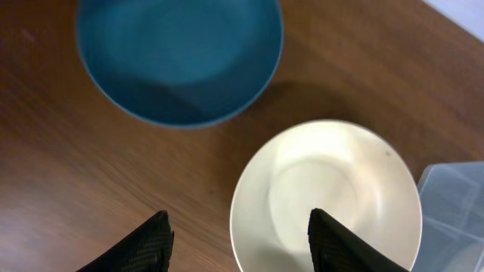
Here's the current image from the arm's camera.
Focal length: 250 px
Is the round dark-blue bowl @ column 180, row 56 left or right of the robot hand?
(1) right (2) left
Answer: (2)
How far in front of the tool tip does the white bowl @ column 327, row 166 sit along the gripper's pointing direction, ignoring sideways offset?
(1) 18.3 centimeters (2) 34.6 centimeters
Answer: (1)
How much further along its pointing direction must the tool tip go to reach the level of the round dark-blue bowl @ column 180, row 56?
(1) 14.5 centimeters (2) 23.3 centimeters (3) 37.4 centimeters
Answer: (2)
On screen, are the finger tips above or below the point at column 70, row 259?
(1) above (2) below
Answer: (1)
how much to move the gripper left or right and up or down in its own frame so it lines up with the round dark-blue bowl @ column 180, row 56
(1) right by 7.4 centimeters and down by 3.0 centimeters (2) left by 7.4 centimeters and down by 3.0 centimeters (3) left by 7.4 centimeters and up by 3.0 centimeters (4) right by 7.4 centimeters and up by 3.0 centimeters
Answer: (3)
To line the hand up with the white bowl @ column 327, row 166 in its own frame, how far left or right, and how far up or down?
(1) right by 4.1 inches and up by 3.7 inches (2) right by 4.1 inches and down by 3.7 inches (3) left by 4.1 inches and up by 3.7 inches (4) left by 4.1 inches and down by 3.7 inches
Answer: (2)
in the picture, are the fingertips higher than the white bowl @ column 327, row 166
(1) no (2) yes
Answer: (1)
